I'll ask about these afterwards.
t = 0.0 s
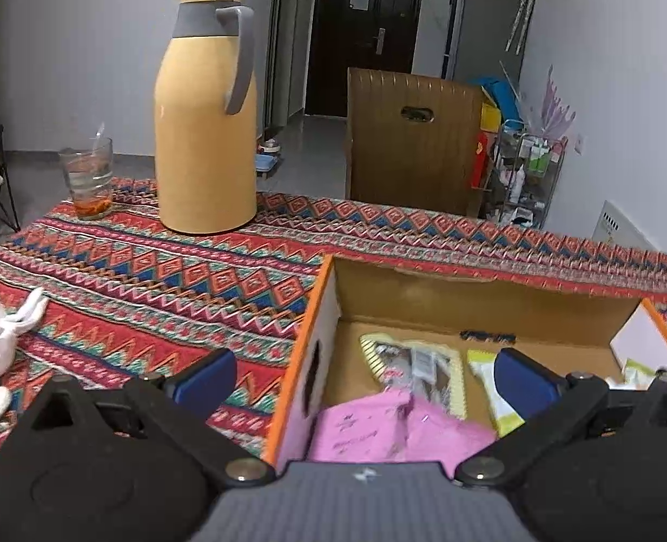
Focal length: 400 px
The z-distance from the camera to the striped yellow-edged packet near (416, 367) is 31 cm.
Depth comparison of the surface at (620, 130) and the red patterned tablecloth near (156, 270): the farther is the surface at (620, 130).
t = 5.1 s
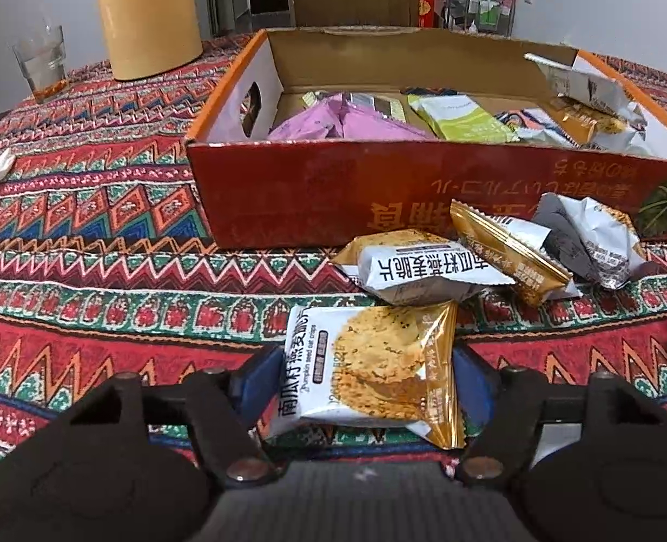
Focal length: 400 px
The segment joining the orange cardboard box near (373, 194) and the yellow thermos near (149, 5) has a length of 44 cm.
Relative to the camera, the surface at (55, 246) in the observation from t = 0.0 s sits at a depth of 45 cm.
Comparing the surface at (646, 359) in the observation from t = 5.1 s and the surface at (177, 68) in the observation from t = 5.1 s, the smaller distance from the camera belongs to the surface at (646, 359) in the observation from t = 5.1 s.
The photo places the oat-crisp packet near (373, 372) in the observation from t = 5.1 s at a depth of 14 cm.
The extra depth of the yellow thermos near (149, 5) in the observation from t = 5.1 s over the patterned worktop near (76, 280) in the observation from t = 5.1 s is 18 cm.
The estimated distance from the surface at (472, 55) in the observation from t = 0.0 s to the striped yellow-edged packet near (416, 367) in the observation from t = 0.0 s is 283 cm.
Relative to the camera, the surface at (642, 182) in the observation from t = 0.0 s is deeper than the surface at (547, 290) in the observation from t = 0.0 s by 73 cm.
